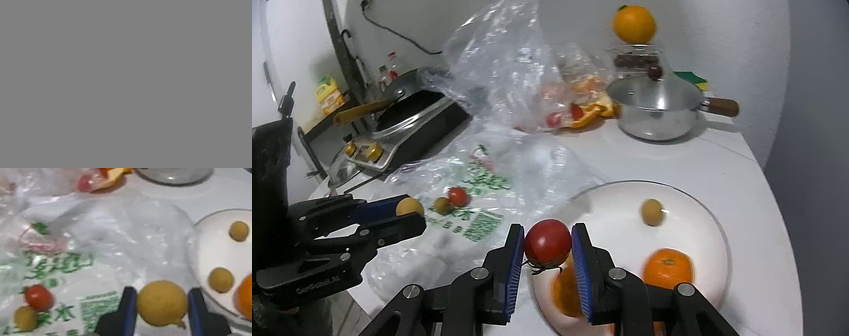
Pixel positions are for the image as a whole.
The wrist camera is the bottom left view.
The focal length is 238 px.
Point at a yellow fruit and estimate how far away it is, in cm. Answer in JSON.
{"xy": [162, 302], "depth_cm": 11.1}
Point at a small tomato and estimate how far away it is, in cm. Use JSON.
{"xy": [39, 296], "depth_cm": 20.8}
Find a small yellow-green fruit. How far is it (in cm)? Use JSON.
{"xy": [26, 317], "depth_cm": 18.8}
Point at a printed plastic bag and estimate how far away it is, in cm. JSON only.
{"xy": [39, 272], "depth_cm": 25.6}
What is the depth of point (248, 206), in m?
0.383
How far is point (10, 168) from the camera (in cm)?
28.3
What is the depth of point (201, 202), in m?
0.385
